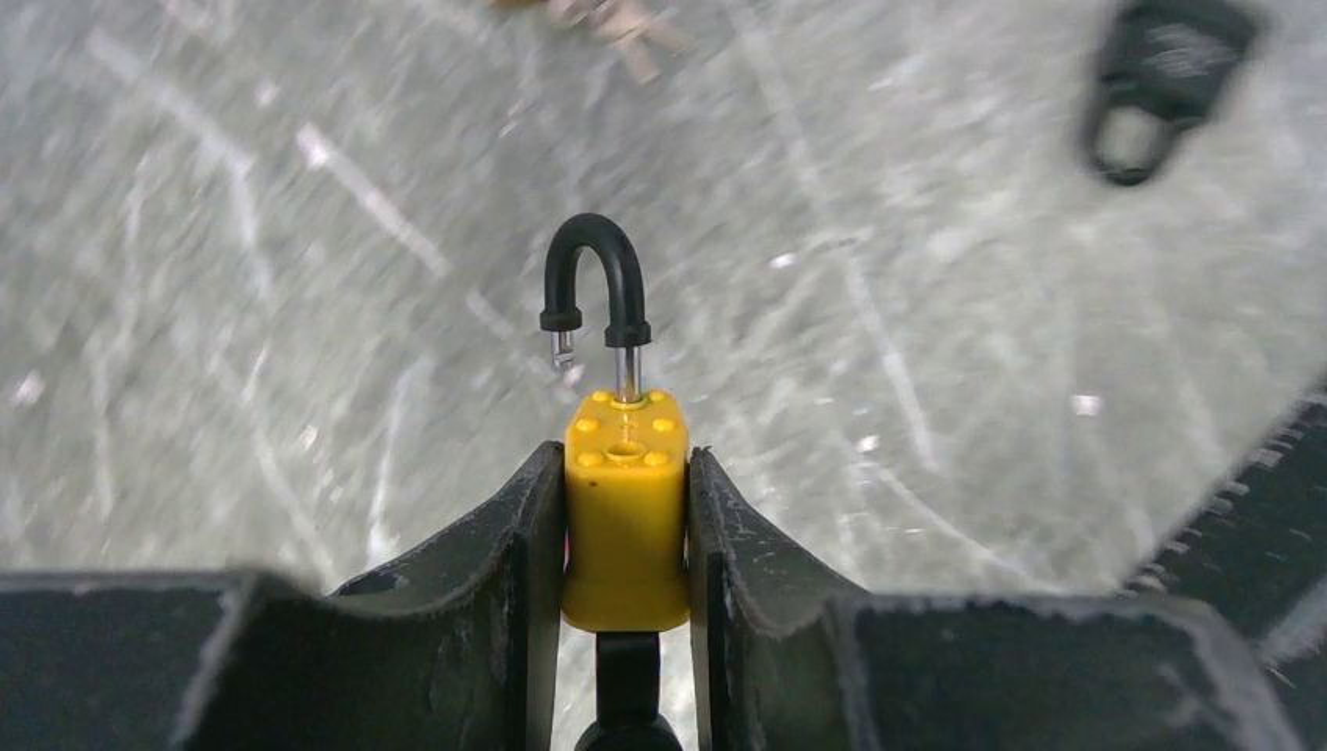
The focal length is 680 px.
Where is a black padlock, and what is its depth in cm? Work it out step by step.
Pixel: (1182, 39)
Opposite edges: (1104, 47), (1208, 113)
Size in the image = √((1208 - 1104)² + (113 - 47)²) = 123 px
Real size ≈ 5.4 cm
Depth = focal length · real size / size in the image = 680 · 5.4 / 123 = 29.9 cm
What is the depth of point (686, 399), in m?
0.32
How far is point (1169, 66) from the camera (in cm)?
29.9
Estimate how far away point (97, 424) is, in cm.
31.9
